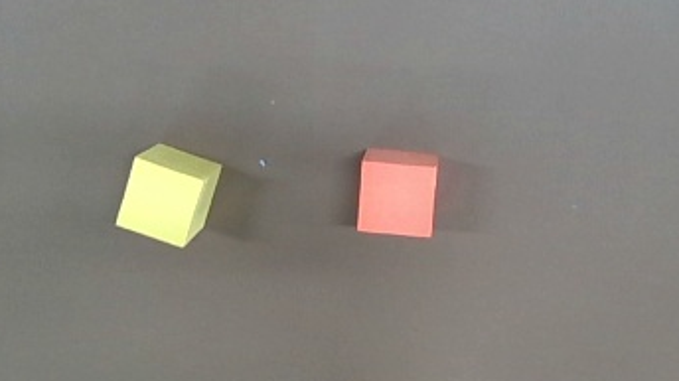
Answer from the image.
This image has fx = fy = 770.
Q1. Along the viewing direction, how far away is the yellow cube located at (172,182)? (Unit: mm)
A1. 625

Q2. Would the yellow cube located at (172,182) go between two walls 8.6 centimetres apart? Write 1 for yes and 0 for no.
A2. 1

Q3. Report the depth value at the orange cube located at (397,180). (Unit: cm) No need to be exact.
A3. 62

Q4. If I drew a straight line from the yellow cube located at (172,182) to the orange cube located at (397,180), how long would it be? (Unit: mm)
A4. 184

